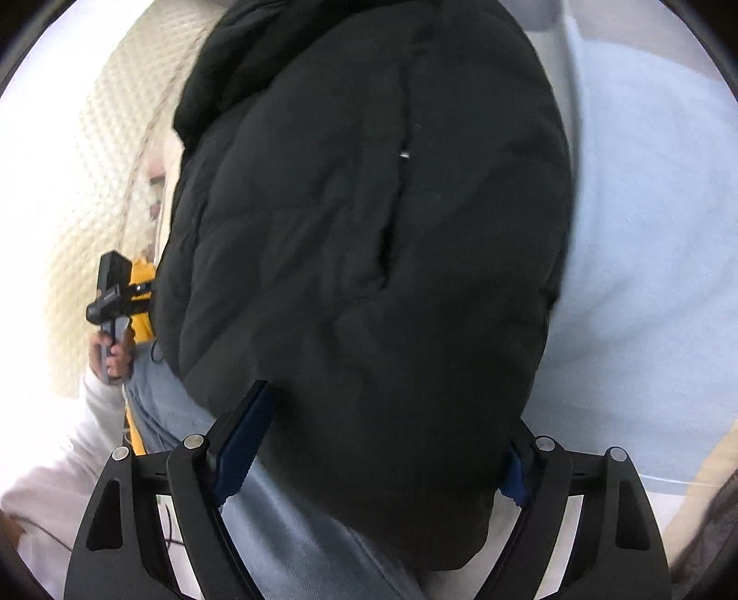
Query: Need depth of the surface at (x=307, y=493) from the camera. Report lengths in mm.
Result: About 109 mm from the camera.
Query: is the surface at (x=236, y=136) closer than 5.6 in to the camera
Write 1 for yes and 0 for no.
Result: 0
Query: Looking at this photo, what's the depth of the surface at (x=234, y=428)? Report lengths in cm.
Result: 8.4 cm or so.
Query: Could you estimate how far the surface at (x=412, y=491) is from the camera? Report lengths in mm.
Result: Depth: 86 mm.
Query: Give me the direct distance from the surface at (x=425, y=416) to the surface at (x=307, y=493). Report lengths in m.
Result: About 0.069 m, straight-line.
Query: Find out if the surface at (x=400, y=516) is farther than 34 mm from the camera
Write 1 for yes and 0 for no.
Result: 1
